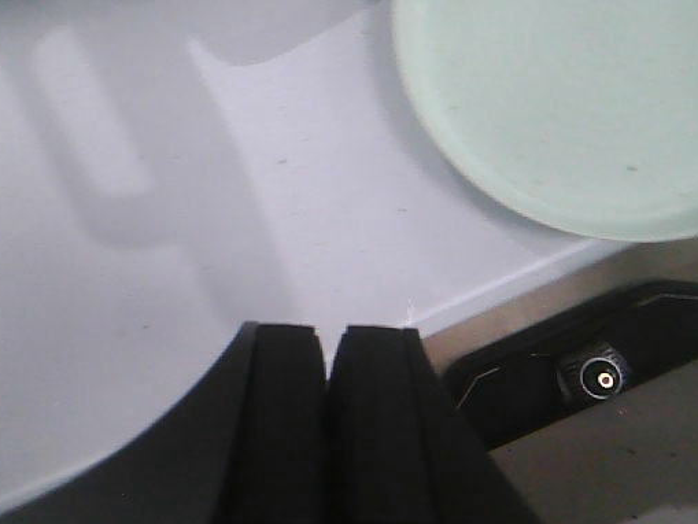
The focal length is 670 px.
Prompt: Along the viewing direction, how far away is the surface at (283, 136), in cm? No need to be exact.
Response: 31 cm.

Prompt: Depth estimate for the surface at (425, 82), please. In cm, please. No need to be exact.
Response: 29 cm.

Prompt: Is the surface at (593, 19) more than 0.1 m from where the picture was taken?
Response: Yes.

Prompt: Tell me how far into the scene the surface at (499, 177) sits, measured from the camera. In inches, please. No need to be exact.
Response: 12 in.

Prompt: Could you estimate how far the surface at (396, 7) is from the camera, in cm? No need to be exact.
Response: 29 cm.

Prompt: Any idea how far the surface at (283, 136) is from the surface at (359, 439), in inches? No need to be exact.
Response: 10 in.

